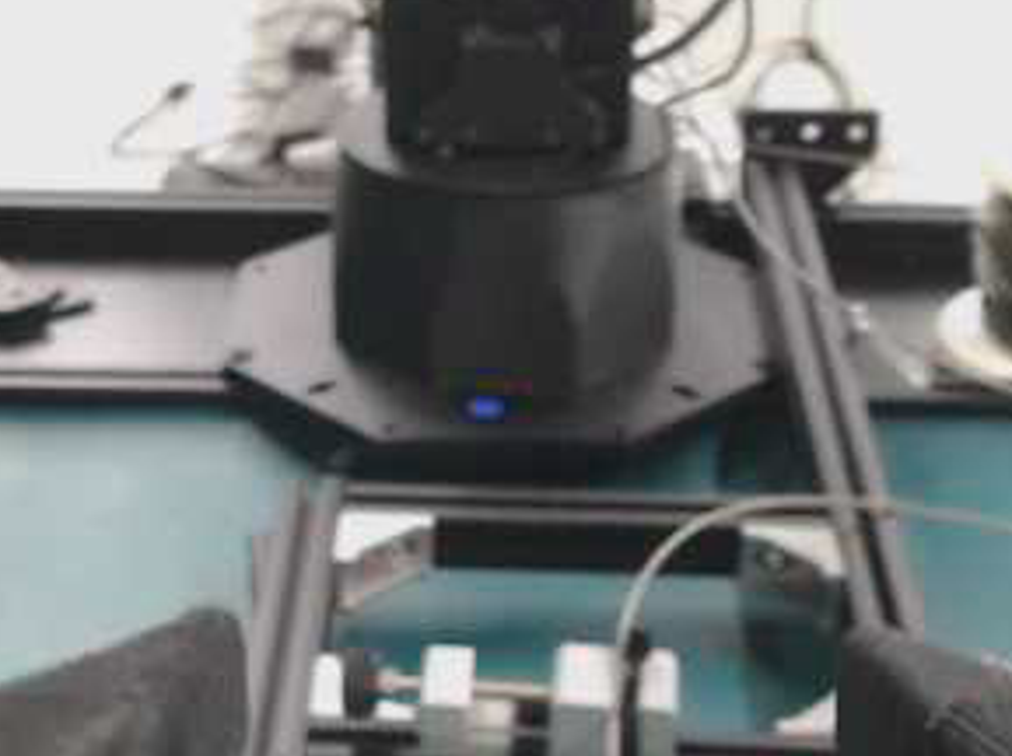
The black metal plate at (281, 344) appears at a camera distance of 79.9 centimetres.
